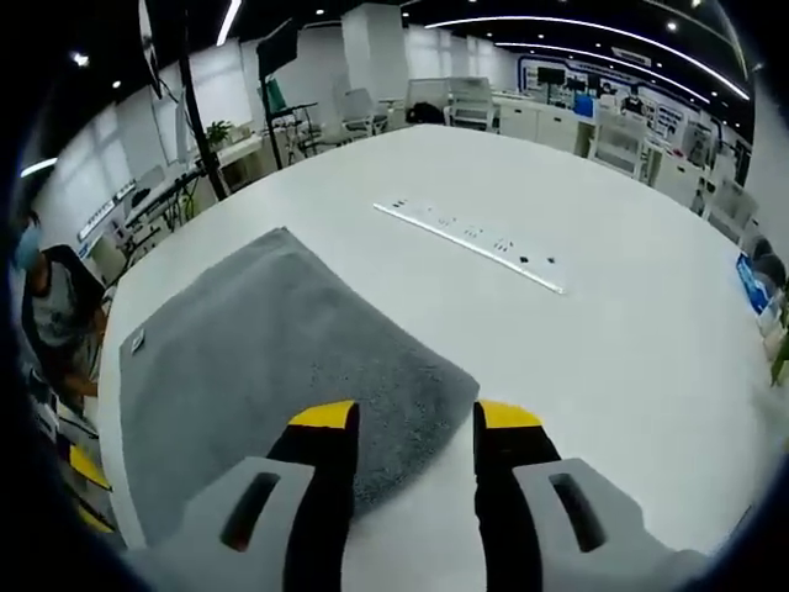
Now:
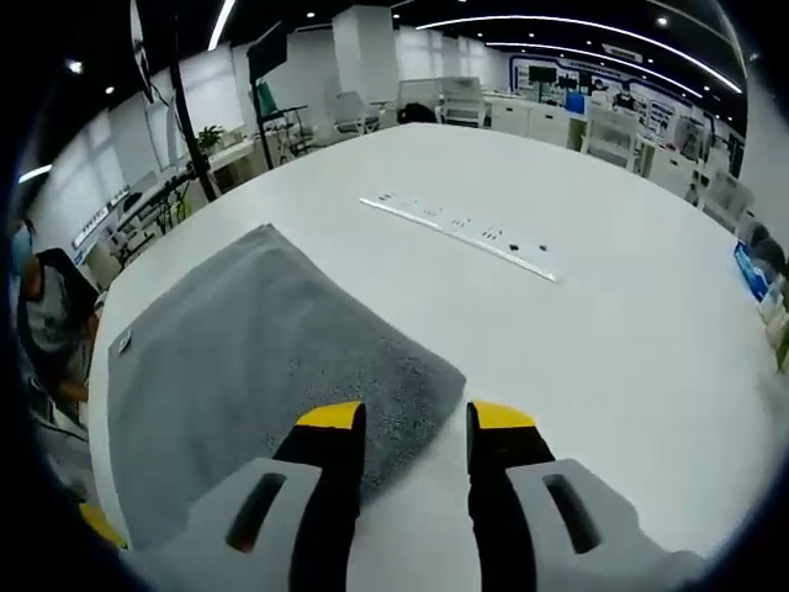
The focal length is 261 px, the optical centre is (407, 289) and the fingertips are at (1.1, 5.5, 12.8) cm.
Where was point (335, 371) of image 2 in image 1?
[359, 377]
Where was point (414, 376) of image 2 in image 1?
[434, 383]
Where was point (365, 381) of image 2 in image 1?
[387, 387]
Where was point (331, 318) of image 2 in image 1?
[351, 325]
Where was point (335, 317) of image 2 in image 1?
[356, 324]
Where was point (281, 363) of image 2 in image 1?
[304, 367]
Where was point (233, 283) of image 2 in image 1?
[247, 286]
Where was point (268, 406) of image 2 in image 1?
[291, 408]
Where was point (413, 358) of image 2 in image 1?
[432, 366]
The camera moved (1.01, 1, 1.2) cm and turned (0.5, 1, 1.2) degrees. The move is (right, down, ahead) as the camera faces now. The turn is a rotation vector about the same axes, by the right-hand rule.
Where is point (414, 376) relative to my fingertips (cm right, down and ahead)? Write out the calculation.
Same point in image 1: (434, 383)
Lens distortion: too large to triangulate
Depth ≈ 16.5 cm
Right of the camera ≈ 0.5 cm
Down from the camera ≈ 5.8 cm
Offset = (right, down, depth) - fingertips = (0.5, 5.8, 16.5) - (1.1, 5.5, 12.8) = (-0.6, 0.3, 3.7) cm
Between the fingers? no
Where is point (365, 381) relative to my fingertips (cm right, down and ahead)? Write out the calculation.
Same point in image 1: (387, 387)
Lens distortion: too large to triangulate
Depth ≈ 16.6 cm
Right of the camera ≈ -2.8 cm
Down from the camera ≈ 6.2 cm
Offset = (right, down, depth) - fingertips = (-2.8, 6.2, 16.6) - (1.1, 5.5, 12.8) = (-3.9, 0.7, 3.8) cm
Between the fingers? no
